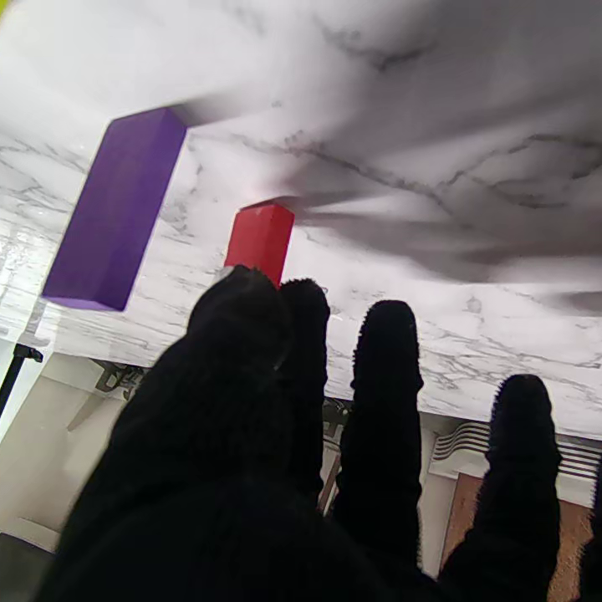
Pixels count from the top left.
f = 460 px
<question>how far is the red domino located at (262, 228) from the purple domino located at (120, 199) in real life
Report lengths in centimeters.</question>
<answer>3.6 cm</answer>
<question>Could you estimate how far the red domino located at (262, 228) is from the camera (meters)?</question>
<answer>0.119 m</answer>
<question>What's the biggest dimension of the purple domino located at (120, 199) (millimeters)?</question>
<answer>44 mm</answer>
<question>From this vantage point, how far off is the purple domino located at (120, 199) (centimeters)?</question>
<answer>9.0 cm</answer>
